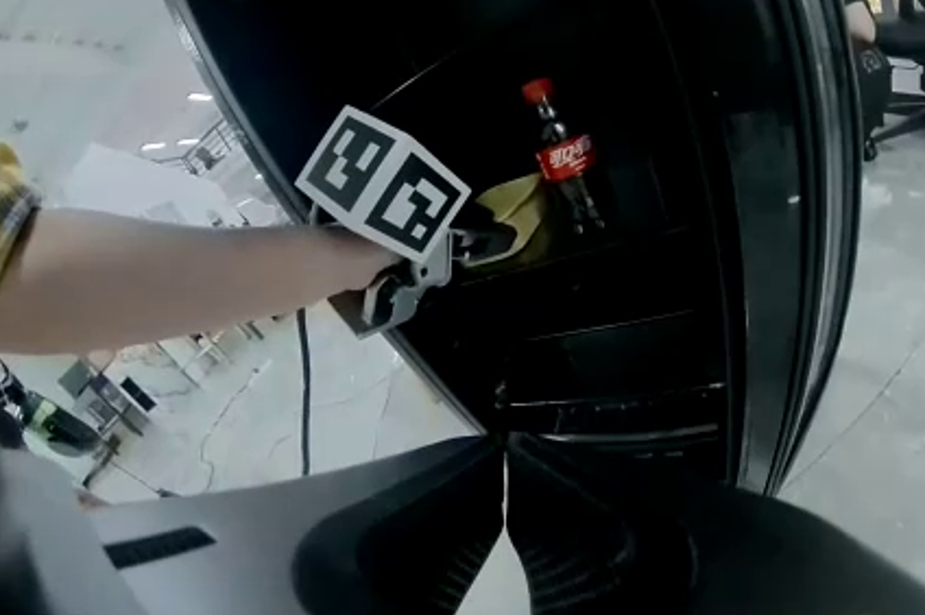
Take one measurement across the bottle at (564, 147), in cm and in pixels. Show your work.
Actual size ≈ 15.1 cm
Edges: (548, 78), (584, 233)
Apparent size = √((584 − 548)² + (233 − 78)²) = 159 px
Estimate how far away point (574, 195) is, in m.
0.31
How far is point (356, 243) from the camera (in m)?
0.21
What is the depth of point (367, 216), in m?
0.18
